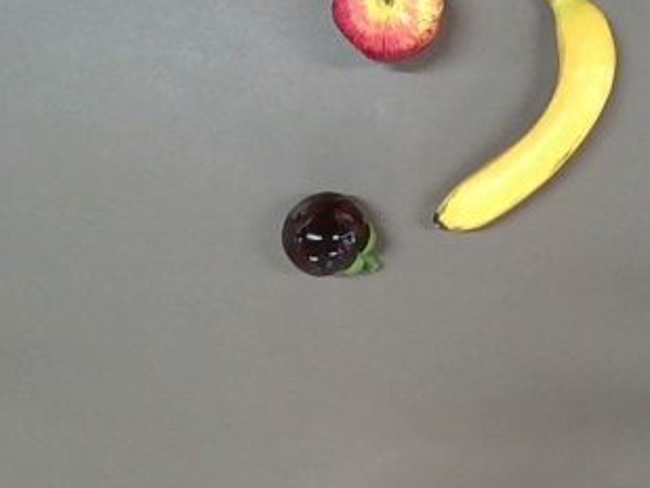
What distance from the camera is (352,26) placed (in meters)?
0.548

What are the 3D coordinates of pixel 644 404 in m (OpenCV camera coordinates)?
(0.250, 0.125, 0.604)

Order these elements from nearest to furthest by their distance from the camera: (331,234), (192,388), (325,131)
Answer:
1. (331,234)
2. (325,131)
3. (192,388)

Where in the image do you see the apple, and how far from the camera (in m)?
(392, 5), 0.541 m

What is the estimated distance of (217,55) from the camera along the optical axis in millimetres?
632

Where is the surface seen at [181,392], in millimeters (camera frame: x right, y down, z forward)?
(-114, 121, 676)

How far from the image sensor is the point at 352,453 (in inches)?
25.79

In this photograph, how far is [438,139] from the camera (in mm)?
609

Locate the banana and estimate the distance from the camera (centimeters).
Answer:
(575, 102), 54.8 centimeters

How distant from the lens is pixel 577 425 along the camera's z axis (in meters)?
0.617

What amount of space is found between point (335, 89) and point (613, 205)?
0.223 metres

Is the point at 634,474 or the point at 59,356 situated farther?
the point at 59,356

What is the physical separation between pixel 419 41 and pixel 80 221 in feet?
0.995

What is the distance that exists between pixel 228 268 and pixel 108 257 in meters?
0.096

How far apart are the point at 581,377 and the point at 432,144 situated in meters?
0.214

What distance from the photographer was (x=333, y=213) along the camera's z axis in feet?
1.926

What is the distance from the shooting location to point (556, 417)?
0.619 metres

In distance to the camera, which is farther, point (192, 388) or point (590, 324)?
point (192, 388)

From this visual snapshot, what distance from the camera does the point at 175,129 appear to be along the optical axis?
64.6 centimetres
